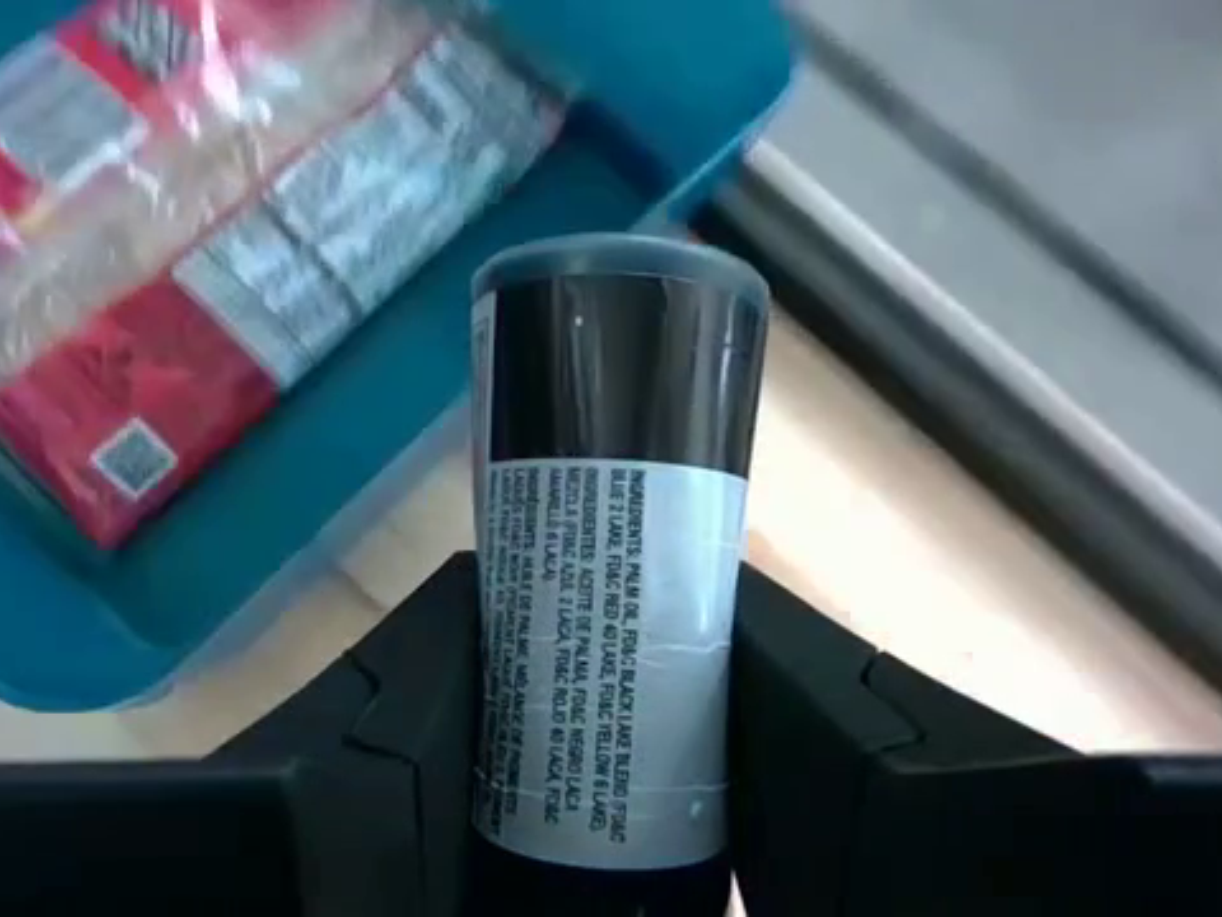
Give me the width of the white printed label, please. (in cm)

about 2.4 centimeters

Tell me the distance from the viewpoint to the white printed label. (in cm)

about 7.7 centimeters

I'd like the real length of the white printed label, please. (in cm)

about 3.7 centimeters

